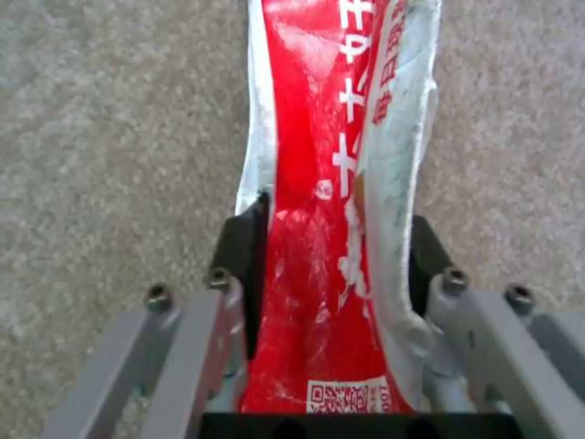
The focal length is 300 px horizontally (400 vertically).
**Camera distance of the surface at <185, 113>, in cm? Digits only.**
13.5

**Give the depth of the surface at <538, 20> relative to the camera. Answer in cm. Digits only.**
17.2

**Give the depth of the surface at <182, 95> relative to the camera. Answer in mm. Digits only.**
136

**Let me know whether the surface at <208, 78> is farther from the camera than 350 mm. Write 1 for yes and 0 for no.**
0

